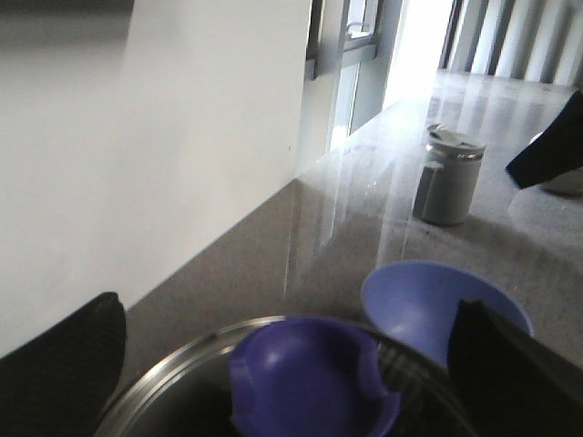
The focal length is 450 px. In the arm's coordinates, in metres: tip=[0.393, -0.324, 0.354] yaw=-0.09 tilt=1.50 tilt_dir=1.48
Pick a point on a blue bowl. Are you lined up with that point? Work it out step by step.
Blue bowl: at (410, 298)
Going straight down, the gripper lands: below the picture
Offset right in the picture ~ 0.138 m
Offset up in the picture ~ 0.300 m
Picture right, in the arm's axes = (cos(yaw), sin(yaw)) = (cos(-0.09), sin(-0.09)) = (0.996, -0.090)
Picture up, in the arm's axes = (-sin(yaw), cos(yaw)) = (0.090, 0.996)
Move = offset right * picture right + offset up * picture up = 0.138 * (0.996, -0.090) + 0.300 * (0.090, 0.996) = (0.164, 0.286) m
New position = tip + move = (0.393, -0.324) + (0.164, 0.286) = (0.557, -0.038) m
Length of the move = sqrt(0.164**2 + 0.286**2) = 0.330 m
Lined up (within 0.02 m)? 0.330 >= 0.02, so no
